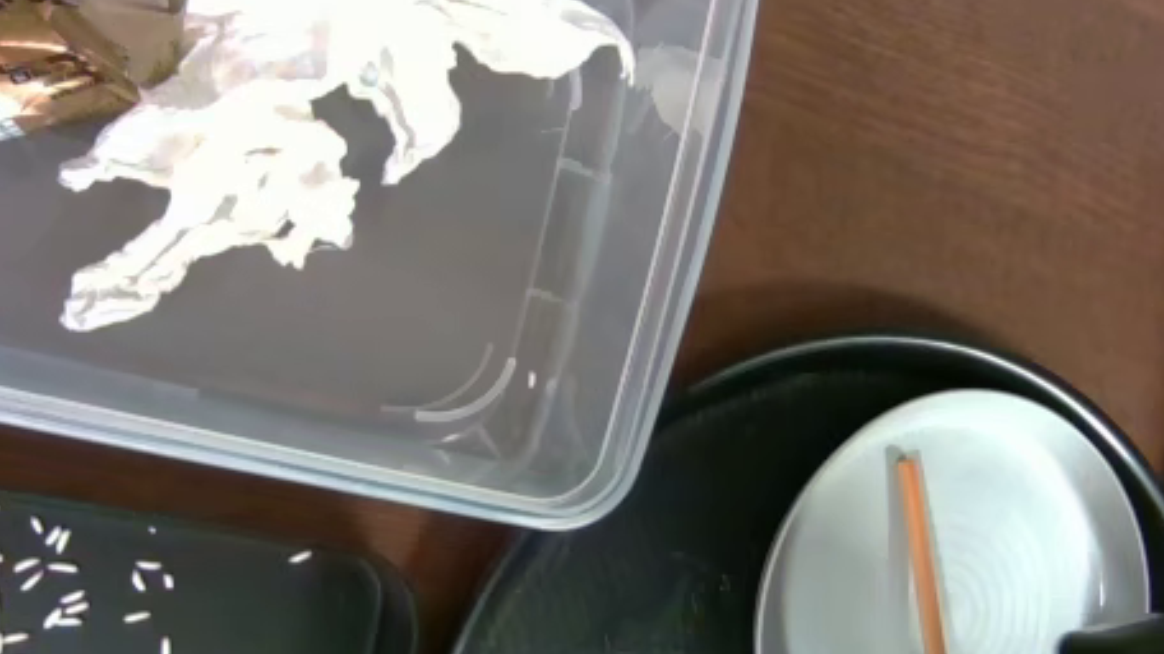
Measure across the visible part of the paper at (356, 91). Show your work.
Physical span ≈ 16.3 cm
Opposite edges: (61, 181), (603, 16)
Span in the image = √((603 − 61)² + (181 − 16)²) = 567 px
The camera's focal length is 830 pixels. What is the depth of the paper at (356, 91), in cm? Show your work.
Depth = focal length × physical span ÷ span in the image = 830 × 16.3 ÷ 567 = 23.9 cm
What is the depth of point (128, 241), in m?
0.247
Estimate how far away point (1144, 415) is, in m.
0.390
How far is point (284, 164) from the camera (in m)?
0.237
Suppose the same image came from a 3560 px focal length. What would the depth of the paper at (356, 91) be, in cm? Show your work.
Depth = focal length × physical span ÷ span in the image = 3560 × 16.3 ÷ 567 = 102.3 cm
